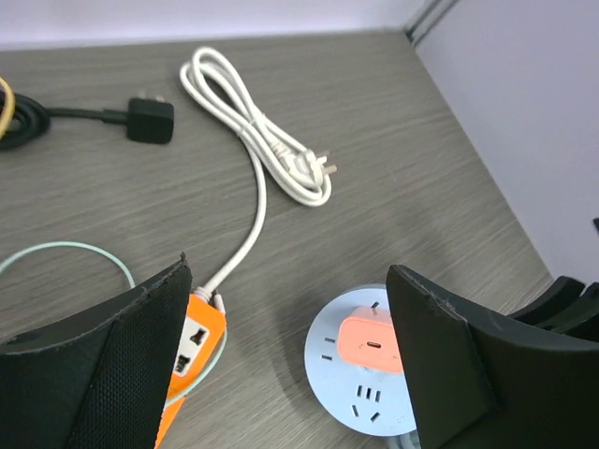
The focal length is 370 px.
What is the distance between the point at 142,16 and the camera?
329mm

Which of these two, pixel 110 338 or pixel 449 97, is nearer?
pixel 110 338

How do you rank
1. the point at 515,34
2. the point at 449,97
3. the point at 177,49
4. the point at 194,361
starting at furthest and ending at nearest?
the point at 449,97 > the point at 515,34 > the point at 177,49 > the point at 194,361

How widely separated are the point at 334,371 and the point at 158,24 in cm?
34.5

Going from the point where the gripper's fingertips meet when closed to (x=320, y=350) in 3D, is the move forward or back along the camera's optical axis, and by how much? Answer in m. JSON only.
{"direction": "forward", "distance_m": 0.113}

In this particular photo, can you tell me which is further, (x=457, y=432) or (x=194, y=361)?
(x=194, y=361)

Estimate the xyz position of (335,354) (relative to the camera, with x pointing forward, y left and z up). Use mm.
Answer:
(257, -25, -89)

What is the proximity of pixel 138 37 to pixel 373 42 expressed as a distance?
311 millimetres

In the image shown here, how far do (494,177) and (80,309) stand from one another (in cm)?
55.8

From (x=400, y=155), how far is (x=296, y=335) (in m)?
0.255

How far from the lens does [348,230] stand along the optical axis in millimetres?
366

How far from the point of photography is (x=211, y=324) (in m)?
0.248

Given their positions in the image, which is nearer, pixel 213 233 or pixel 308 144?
pixel 213 233

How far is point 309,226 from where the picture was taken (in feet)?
1.140

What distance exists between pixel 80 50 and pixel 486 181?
19.26 inches

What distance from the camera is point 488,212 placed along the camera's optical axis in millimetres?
476

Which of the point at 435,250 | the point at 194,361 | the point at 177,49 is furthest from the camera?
the point at 435,250

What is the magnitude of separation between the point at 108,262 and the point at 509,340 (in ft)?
0.853

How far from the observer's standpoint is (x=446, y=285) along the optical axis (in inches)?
15.62

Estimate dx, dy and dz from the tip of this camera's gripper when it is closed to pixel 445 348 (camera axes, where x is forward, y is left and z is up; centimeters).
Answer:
(-5.3, -4.1, -1.4)

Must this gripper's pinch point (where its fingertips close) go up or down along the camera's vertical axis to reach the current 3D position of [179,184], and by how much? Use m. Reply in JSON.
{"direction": "up", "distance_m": 0.053}

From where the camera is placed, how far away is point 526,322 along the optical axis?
0.251 metres

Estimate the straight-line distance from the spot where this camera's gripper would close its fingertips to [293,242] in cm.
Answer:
18.5

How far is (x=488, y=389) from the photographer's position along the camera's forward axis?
0.250 ft

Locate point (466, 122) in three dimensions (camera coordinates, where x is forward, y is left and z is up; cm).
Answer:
(57.0, -26.0, 16.3)

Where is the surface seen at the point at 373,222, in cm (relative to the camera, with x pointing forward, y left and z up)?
(38.4, -7.7, 0.5)

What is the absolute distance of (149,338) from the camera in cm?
10.6
